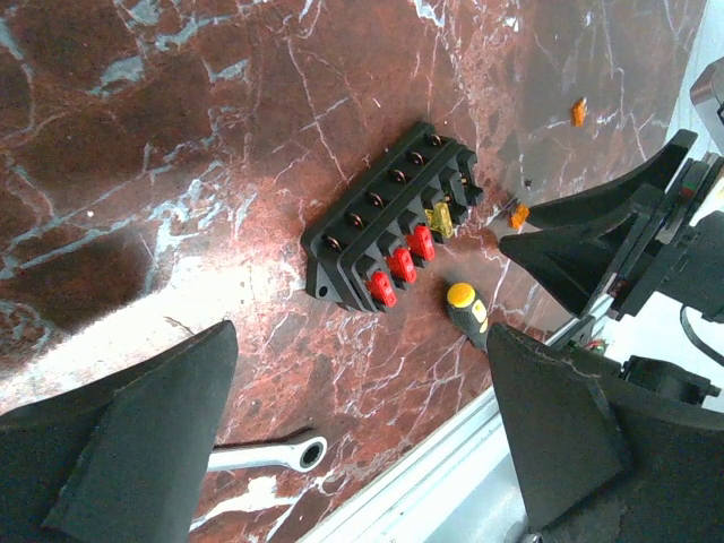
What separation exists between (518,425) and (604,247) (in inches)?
7.61

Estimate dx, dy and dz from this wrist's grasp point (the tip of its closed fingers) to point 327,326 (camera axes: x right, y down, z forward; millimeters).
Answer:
(-12, 9, 77)

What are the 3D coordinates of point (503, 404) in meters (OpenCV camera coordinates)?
(0.042, 0.039, 0.131)

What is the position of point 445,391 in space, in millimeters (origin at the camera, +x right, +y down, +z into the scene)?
(65, 94, 351)

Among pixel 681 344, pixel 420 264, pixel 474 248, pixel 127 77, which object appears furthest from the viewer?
pixel 681 344

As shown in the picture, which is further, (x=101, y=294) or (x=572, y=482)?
(x=101, y=294)

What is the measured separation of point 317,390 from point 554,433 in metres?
0.159

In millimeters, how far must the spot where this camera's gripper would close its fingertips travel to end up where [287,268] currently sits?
57

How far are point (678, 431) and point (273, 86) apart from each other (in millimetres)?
157

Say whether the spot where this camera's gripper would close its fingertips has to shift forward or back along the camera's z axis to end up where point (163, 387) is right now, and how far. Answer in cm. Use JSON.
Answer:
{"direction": "back", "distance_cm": 5.4}

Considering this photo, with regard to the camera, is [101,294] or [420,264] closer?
[101,294]

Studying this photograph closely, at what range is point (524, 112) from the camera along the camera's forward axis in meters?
0.300

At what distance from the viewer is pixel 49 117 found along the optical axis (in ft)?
0.391

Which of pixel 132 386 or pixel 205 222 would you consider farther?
pixel 205 222

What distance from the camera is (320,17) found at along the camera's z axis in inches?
6.63

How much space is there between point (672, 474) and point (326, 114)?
0.545 feet

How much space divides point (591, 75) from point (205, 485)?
1.309 ft

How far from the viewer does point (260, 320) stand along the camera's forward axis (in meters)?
0.195

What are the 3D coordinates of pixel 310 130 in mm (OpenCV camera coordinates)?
(-22, -58, 181)

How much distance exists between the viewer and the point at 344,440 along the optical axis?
0.889 feet

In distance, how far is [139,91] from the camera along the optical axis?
0.133m

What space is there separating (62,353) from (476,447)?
387mm

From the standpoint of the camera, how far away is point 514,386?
12.2 centimetres

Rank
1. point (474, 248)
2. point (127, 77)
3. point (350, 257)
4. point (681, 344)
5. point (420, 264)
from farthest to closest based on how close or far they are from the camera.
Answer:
point (681, 344), point (474, 248), point (420, 264), point (350, 257), point (127, 77)

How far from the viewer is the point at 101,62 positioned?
0.124 m

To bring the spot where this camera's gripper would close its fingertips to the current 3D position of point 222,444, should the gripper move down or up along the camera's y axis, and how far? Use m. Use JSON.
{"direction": "down", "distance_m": 0.060}

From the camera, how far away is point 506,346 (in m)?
0.129
